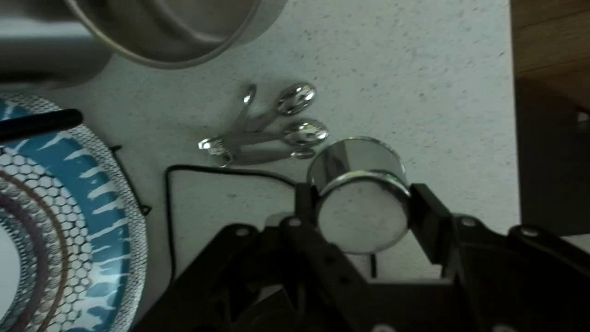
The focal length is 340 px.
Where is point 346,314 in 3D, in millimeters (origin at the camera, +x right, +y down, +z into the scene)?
(11, 32, 73)

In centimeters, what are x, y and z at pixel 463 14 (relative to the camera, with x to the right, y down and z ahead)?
(14.2, -13.0, 28.9)

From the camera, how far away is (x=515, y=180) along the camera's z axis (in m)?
0.335

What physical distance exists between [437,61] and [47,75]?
1.164 feet

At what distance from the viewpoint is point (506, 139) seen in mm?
322

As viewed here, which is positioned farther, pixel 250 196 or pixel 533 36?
pixel 533 36

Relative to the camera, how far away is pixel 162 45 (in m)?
0.311

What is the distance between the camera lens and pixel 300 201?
0.477ft

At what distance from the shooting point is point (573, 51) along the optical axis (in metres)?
1.010

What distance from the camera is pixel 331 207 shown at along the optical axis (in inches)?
6.22

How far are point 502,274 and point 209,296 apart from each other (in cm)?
7.8

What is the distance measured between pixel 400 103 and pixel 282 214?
0.629ft

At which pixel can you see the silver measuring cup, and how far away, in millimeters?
(362, 221), 160 millimeters

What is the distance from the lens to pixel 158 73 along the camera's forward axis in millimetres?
382

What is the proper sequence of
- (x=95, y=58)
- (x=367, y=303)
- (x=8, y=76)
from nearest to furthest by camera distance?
1. (x=367, y=303)
2. (x=8, y=76)
3. (x=95, y=58)

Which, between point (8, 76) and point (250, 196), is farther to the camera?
point (250, 196)

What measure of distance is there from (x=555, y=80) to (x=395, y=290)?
125.3cm

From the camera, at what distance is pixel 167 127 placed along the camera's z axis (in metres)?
0.407
